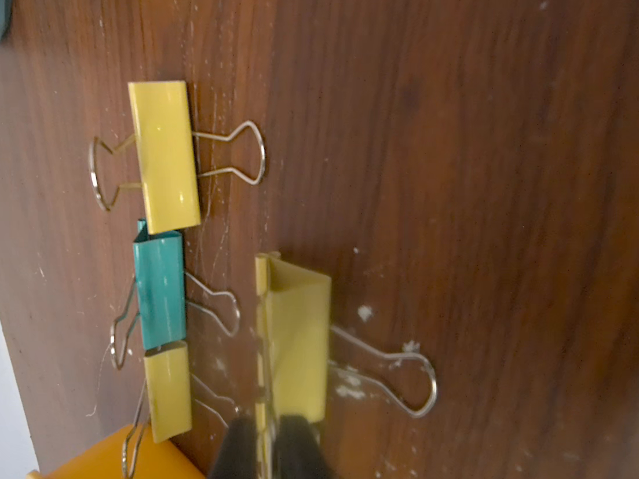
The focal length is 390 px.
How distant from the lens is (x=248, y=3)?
0.11 metres

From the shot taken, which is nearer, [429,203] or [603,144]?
[603,144]

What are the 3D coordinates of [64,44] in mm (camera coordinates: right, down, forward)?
(-133, -95, 179)

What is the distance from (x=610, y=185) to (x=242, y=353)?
13.0 centimetres

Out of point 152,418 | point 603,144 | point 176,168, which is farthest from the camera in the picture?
point 152,418

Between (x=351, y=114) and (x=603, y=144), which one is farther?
(x=351, y=114)

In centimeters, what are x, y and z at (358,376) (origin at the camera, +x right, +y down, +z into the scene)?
(1.1, 4.1, 13.3)

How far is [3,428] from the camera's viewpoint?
51.6 centimetres

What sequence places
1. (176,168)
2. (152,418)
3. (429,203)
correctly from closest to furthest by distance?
(429,203), (176,168), (152,418)

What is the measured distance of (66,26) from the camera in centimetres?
17.2

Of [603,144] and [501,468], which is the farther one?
[501,468]

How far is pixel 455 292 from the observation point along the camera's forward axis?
0.353 feet

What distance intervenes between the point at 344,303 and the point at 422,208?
0.127 ft

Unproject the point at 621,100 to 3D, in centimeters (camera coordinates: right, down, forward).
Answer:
(5.3, -2.4, 8.0)

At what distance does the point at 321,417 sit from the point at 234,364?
50 mm

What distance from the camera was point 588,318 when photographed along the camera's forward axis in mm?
94

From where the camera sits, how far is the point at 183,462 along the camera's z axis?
199 mm

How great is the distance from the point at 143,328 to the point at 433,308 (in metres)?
0.12

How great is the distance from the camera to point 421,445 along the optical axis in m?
0.13

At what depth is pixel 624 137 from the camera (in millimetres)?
82

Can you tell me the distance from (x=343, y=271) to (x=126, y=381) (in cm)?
20.2

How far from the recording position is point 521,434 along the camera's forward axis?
110 mm

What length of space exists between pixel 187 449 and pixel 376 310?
0.16 m
